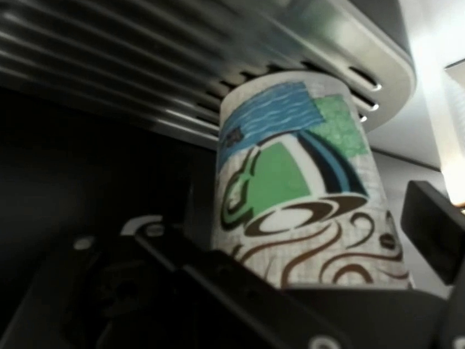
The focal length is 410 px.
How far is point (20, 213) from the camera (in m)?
0.154
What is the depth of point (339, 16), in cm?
13.4
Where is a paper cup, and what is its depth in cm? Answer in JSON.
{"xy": [303, 220], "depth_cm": 13.3}
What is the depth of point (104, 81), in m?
0.162
